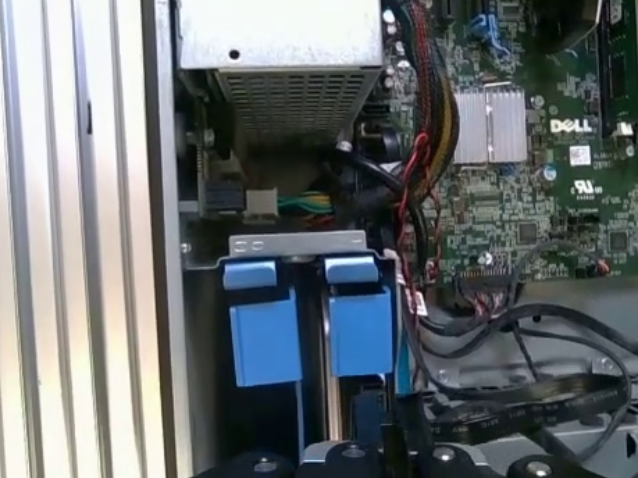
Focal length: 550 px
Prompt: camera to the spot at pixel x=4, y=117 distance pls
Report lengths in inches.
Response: 12.3in

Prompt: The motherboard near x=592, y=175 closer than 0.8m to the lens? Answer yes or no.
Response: yes

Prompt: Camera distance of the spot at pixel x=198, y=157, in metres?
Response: 0.187m

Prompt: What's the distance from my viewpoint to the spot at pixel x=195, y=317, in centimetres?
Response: 16.8cm

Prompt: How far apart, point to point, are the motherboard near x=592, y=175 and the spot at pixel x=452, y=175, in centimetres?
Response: 9.0cm

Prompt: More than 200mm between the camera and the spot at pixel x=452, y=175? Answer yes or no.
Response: yes

